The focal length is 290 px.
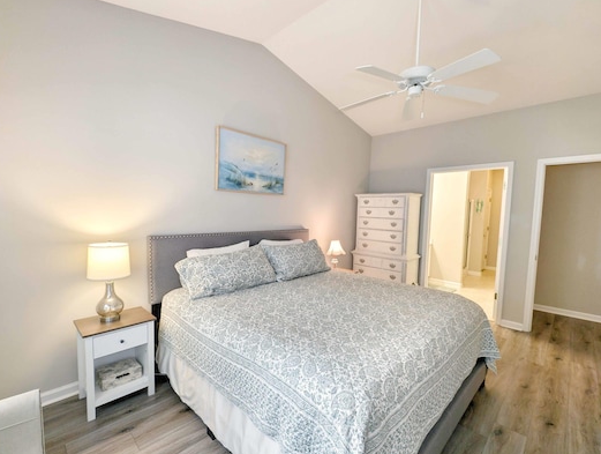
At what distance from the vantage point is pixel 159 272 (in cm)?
243

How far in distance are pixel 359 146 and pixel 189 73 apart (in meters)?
2.78

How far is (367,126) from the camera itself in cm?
452

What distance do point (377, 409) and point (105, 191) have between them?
229cm

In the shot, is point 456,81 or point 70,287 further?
point 456,81

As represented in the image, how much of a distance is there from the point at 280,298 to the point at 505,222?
3.06 m

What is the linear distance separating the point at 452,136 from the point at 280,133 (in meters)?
2.38

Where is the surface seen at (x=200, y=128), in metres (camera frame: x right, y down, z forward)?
(-0.93, -0.90, 2.67)

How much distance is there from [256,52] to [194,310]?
104 inches

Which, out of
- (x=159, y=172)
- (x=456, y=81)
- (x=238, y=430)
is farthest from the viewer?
(x=456, y=81)

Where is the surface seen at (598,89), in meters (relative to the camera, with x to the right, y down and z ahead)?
(3.01, -1.39, 2.97)

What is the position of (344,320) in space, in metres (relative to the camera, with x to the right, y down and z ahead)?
(0.26, 0.57, 1.74)

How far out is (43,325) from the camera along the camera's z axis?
1985 millimetres

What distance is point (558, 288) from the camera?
4066 millimetres

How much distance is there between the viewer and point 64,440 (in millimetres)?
1719

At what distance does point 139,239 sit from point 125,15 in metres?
1.72

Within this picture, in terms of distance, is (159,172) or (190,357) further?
(159,172)

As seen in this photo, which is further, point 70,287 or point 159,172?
point 159,172

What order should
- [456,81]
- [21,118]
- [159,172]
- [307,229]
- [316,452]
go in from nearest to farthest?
[316,452], [21,118], [159,172], [456,81], [307,229]

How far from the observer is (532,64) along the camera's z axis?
2.73 m

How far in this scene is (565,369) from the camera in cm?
263

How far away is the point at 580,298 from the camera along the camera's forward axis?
12.8 feet

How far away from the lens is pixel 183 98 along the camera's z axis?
101 inches
